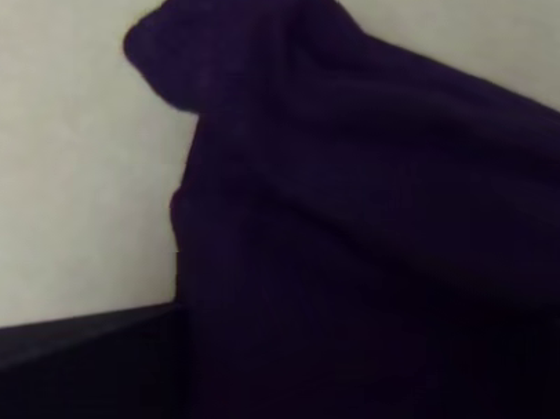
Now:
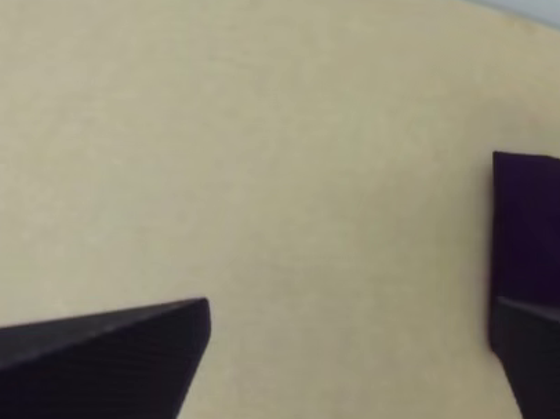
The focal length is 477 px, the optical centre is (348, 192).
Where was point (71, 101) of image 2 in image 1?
hidden
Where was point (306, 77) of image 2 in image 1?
out of view
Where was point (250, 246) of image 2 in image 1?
out of view
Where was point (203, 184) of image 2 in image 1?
out of view
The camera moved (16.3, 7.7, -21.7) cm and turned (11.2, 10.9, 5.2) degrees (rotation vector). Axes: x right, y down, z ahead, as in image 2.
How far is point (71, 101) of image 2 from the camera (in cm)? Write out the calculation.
In image 1: hidden, so can't triangulate
Depth by eye ≈ 34.0 cm
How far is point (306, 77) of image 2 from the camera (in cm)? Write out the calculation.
In image 1: out of view, so can't triangulate
Depth by eye ≈ 39.9 cm
